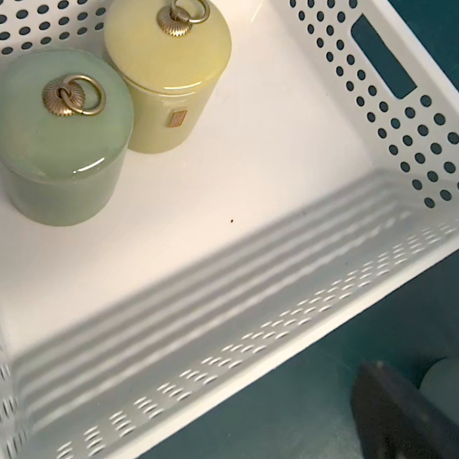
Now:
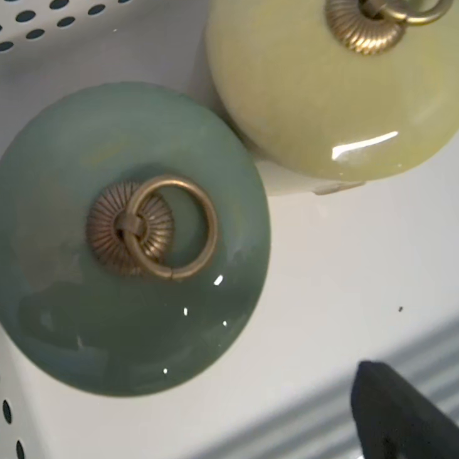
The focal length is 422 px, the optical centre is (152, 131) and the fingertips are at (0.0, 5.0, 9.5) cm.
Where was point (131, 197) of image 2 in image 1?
[63, 81]
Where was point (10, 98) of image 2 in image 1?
out of view
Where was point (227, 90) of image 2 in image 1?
[115, 55]
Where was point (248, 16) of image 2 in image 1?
[123, 23]
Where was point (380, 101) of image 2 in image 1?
[183, 55]
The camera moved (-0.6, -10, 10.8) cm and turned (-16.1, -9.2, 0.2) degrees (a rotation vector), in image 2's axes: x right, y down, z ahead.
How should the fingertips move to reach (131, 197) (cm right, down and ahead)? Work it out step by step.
Same point in image 1: (63, 81)
Lens distortion: small
Without the rotation = (63, 81) rotated by (16.1, 9.2, -0.2) degrees = (128, -44)
Shift in y = -44 - 197 = -241 px
Pixels from centre = -44 - 131 = -175 px
Depth = (focal length * move down - pixels from centre * move ahead) / shift = (422 * (-10) - (-175) * 10.8) / (-241) = (-4220 - (-1890)) / (-241) = -2330 / (-241) = 9.7 cm
Right of the camera = (x - centre x) * depth / focal length = (131 - 152) * 9.7 / 422 = -0.5 cm
Down from the camera = (y - centre y) * depth / focal length = (197 - 131) * 9.7 / 422 = 1.5 cm
From the fingertips = (right, down, depth) - fingertips = (-0.5, 1.5, 9.7) - (0.0, 5.0, 9.5) = (-0.5, -3.5, 0.2) cm
Would closing now pinch that exact spot? no
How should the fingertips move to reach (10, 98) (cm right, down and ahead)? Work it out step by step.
Same point in image 1: out of view, so can't triangulate
Depth ~ 19.8 cm
Right of the camera = (x - centre x) * depth / focal length = (10 - 152) * 19.8 / 422 = -6.7 cm
Down from the camera = (y - centre y) * depth / focal length = (98 - 131) * 19.8 / 422 = -1.5 cm
From the fingertips = (right, down, depth) - fingertips = (-6.7, -1.5, 19.8) - (0.0, 5.0, 9.5) = (-6.7, -6.5, 10.3) cm
Would closing now pinch that exact spot? no
